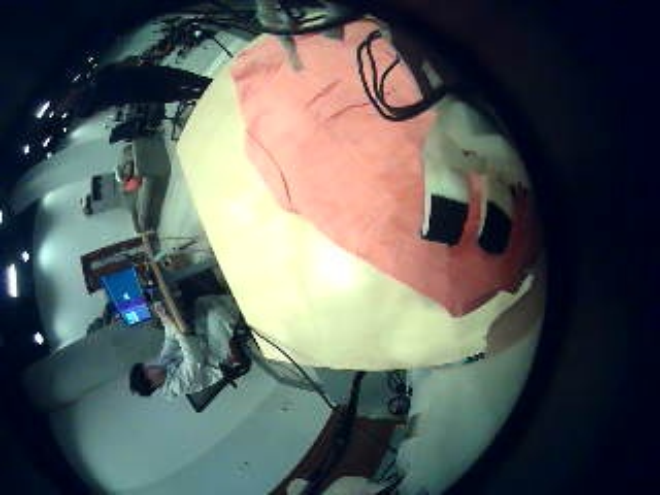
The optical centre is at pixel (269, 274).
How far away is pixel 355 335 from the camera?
227 mm

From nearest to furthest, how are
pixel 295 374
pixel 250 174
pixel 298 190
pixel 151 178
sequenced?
pixel 298 190 → pixel 250 174 → pixel 295 374 → pixel 151 178

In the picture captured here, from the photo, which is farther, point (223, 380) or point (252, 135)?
point (223, 380)

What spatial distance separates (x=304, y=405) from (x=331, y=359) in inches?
62.72

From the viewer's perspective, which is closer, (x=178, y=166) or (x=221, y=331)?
(x=221, y=331)

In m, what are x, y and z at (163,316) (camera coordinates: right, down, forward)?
(-0.765, 0.306, 0.960)

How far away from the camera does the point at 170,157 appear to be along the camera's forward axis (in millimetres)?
1913

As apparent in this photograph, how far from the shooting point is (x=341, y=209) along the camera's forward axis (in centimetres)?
15.5

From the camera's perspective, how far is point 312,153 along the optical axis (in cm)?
14.7

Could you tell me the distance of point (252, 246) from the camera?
30.8 centimetres

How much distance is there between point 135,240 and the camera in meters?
2.93

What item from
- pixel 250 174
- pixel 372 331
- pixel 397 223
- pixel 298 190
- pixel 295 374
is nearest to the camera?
pixel 397 223

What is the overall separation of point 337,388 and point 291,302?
0.52 metres

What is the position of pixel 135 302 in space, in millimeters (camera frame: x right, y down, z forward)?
(-1465, 303, 1327)

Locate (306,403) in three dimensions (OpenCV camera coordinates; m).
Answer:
(0.389, 1.375, 1.314)

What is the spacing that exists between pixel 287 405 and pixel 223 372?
931 millimetres

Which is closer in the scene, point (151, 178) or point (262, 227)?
point (262, 227)

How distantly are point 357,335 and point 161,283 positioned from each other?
108.0 cm

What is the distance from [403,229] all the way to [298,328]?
0.838ft

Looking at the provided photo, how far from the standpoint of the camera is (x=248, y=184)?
10.24 inches

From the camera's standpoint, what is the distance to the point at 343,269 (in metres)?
0.21

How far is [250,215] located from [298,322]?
0.23 meters

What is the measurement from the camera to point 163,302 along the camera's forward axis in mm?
1012
